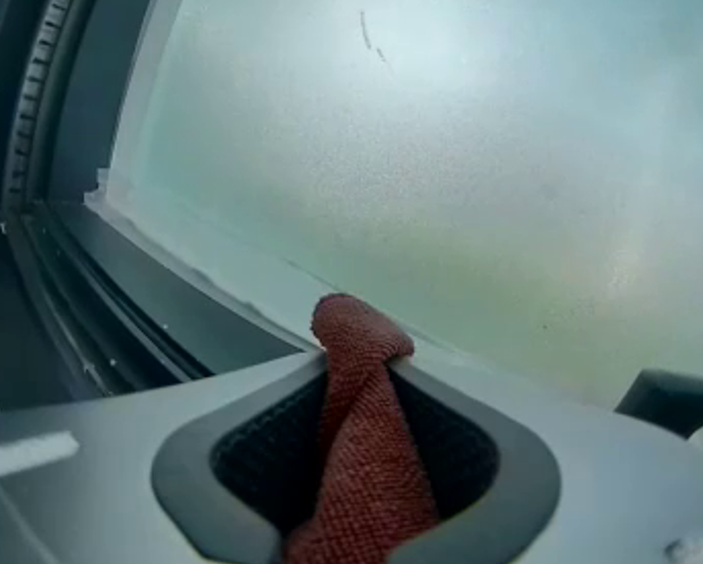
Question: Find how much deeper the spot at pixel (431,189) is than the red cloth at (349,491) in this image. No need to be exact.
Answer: roughly 0.04 m

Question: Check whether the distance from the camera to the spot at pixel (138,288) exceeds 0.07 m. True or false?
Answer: true

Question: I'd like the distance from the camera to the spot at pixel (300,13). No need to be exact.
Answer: roughly 0.13 m

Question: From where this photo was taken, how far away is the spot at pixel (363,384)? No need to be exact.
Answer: roughly 0.10 m

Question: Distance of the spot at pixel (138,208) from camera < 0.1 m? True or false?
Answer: false

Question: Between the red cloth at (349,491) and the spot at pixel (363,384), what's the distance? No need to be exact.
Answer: roughly 0.03 m

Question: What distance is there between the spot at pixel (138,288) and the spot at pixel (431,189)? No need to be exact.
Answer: roughly 0.16 m

